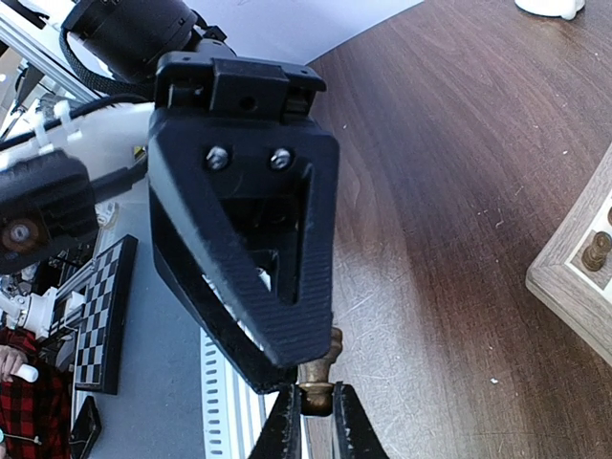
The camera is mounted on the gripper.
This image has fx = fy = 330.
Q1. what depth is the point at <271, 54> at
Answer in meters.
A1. 0.536 m

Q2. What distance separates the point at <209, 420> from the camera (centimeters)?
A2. 28.9 cm

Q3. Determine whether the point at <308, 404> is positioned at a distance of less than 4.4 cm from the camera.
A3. Nope

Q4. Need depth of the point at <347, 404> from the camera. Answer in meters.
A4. 0.077 m

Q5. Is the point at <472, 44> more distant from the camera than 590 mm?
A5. Nope

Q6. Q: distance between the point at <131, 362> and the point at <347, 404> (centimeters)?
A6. 46.1 cm

